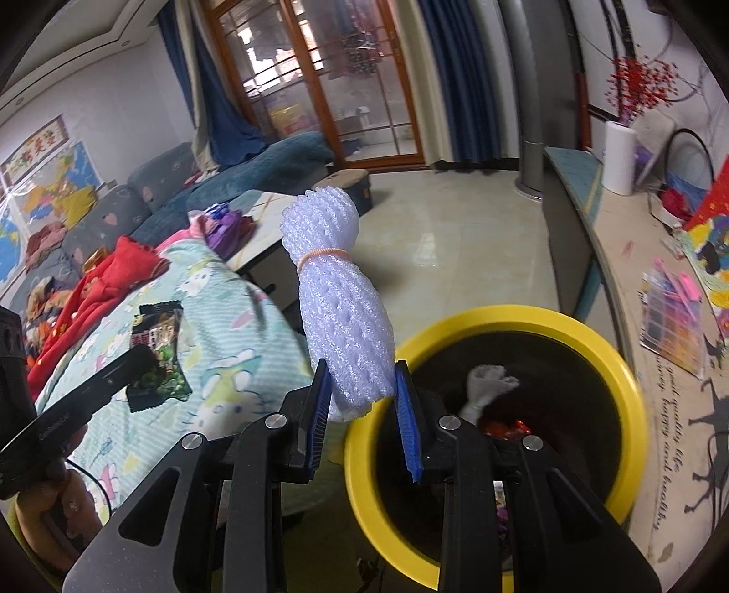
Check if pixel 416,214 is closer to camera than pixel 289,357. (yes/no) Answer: No.
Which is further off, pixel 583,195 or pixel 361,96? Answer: Pixel 361,96.
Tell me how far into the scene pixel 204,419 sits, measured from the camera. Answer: 0.19 m.
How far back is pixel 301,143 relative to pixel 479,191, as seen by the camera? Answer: 0.37 m.
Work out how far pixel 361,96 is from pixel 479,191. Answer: 1.26 m.
